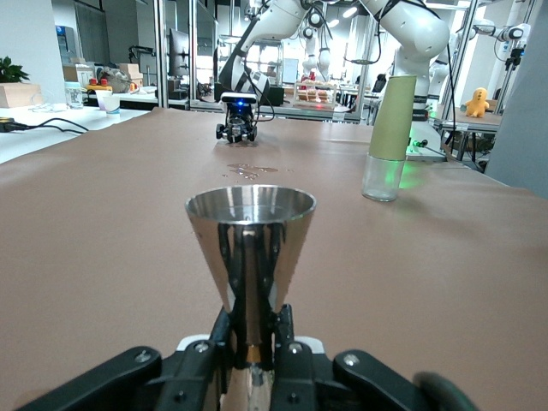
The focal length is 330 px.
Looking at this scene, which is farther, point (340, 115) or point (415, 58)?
point (340, 115)

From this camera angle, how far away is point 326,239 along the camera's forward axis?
48.4cm

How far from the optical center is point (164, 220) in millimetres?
500

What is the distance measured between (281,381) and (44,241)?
0.436 metres

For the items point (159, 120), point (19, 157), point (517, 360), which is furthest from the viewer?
point (159, 120)

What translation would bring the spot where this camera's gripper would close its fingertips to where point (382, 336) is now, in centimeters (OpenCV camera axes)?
(10.8, 5.6, 14.2)

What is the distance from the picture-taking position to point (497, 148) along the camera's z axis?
176.2cm

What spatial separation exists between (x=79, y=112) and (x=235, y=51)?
0.797 meters

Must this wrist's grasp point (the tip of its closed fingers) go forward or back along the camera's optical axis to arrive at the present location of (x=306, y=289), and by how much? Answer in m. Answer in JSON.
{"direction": "forward", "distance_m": 0.201}

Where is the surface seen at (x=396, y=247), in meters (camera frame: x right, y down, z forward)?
(0.172, 0.055, 0.477)

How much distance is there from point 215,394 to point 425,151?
109.6 cm

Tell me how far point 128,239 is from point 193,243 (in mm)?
85

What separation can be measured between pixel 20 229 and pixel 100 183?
20.0cm

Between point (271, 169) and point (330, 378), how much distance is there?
0.723 m

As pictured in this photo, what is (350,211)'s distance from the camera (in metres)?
0.593

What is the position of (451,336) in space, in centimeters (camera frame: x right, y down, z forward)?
(16.7, 12.1, 31.5)

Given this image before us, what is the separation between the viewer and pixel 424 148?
1062mm

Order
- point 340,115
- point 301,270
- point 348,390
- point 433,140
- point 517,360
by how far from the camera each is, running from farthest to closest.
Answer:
point 340,115, point 433,140, point 301,270, point 517,360, point 348,390

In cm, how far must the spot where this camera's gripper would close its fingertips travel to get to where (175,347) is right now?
14.4

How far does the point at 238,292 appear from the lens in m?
0.116

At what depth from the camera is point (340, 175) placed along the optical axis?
805 mm

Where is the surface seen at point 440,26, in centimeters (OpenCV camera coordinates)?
(44.9, -50.2, 90.1)

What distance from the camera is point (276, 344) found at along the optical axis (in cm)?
12.7

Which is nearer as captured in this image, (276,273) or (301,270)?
(276,273)

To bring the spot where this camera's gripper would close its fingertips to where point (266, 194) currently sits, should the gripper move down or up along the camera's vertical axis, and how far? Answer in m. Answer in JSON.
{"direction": "up", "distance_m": 0.068}

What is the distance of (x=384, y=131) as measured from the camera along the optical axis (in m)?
0.616

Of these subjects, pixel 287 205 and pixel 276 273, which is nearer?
pixel 276 273
